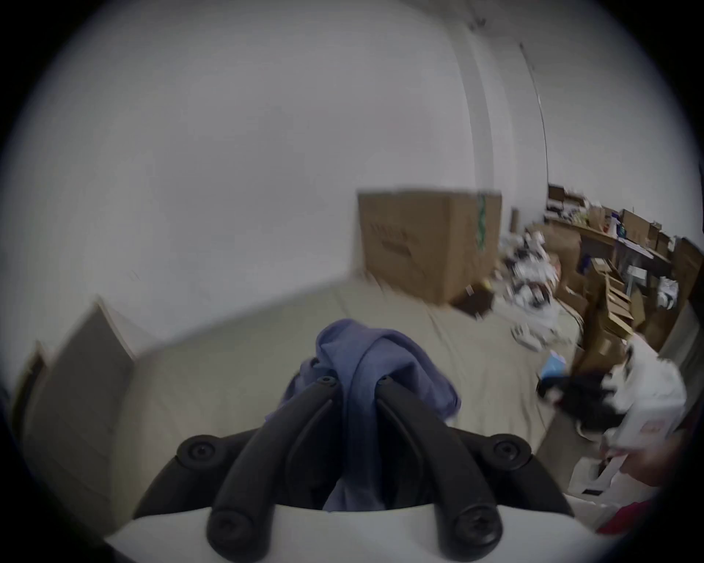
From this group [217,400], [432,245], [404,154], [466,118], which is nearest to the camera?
[217,400]

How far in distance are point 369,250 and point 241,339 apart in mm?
836

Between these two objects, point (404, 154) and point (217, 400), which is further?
point (404, 154)

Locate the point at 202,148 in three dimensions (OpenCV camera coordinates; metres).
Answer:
(-0.666, -0.595, 0.642)

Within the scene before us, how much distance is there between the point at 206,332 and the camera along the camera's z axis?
2.778 ft

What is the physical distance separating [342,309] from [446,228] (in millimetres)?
556

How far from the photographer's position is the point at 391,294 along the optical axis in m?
1.012

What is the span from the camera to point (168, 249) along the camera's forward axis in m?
0.706

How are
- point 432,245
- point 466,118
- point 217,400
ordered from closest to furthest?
1. point 217,400
2. point 432,245
3. point 466,118

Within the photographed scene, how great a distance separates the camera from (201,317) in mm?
885

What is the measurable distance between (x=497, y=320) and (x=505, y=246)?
0.868 meters

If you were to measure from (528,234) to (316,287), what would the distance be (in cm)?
150.7

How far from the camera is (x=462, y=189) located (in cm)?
163.5

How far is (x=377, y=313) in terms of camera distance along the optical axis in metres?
0.879

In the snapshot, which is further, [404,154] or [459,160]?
[459,160]

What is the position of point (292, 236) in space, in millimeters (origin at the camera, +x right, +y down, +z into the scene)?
(-308, -238, 1031)

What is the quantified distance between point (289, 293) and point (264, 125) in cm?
89.1

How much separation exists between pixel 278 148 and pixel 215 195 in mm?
372

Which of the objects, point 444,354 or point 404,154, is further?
point 404,154

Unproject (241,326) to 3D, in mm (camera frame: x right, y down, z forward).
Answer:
(-524, 206, 884)

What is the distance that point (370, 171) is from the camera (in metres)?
1.133

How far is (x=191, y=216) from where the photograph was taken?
72.8 cm

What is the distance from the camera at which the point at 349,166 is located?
1.055m
